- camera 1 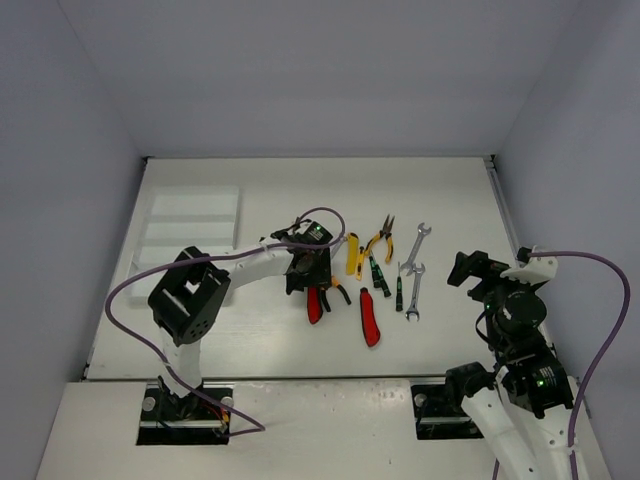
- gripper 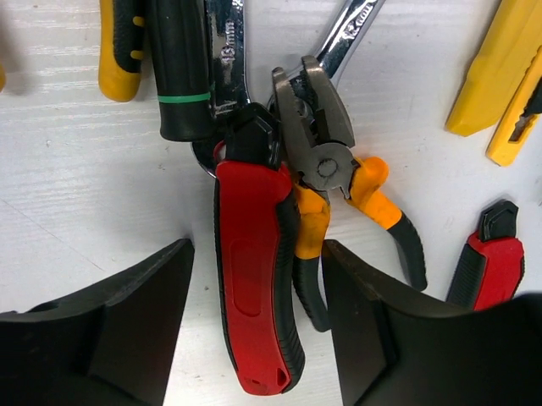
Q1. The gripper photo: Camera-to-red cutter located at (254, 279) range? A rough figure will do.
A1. around 5 inches

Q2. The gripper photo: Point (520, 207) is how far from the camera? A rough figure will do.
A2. around 7 inches

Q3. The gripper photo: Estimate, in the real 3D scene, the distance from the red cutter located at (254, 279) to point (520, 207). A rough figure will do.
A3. around 6 inches

